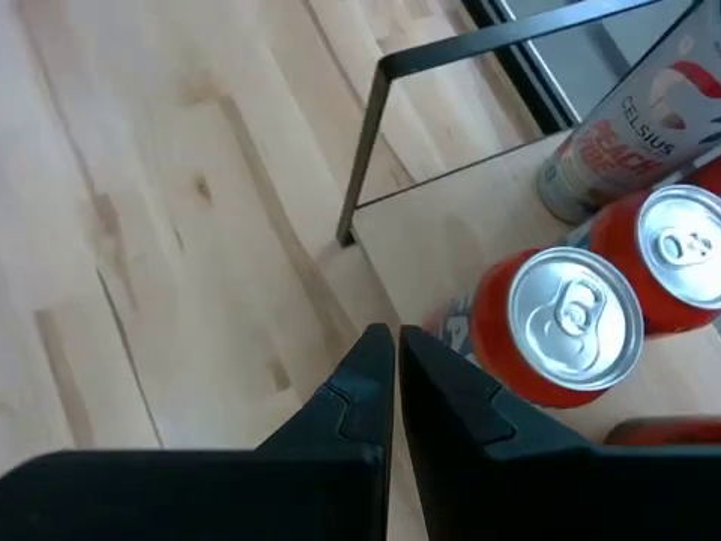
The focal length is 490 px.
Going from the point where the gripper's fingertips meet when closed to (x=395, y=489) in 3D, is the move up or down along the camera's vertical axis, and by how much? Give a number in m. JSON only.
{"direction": "down", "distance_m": 0.121}

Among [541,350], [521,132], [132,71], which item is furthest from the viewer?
[521,132]

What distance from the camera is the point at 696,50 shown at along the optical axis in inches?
8.15

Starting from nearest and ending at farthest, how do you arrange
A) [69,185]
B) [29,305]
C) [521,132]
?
[29,305]
[69,185]
[521,132]

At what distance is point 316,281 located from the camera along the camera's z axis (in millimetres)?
342

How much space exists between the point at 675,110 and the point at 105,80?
37.1 cm

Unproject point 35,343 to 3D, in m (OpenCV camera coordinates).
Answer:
(-0.203, 0.046, 0.302)

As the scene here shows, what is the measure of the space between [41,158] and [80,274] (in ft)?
0.30

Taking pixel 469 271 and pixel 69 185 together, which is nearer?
pixel 469 271

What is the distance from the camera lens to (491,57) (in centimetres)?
42.5

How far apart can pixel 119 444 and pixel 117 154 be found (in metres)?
0.20

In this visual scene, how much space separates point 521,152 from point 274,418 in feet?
0.81

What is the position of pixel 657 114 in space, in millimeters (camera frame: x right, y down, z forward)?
(142, -75, 232)

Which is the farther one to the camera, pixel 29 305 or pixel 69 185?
pixel 69 185

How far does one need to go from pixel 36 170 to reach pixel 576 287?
349 millimetres

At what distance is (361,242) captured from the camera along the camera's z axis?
310mm

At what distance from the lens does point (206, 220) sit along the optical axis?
343mm

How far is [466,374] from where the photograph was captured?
0.08 meters

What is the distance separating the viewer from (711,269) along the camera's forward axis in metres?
0.20

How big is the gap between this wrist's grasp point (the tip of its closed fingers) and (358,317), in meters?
0.23

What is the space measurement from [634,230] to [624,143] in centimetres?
8.1

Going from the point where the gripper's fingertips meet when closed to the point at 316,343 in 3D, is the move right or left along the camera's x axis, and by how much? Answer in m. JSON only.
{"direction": "left", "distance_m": 0.040}

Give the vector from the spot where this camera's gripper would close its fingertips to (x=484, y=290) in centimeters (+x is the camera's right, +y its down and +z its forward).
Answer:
(3.8, -1.0, 8.3)

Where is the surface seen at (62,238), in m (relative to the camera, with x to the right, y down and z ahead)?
(-0.199, -0.021, 0.324)

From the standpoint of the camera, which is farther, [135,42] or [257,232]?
[135,42]

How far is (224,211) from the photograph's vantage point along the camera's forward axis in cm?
34.7

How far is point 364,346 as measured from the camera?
9.2 cm
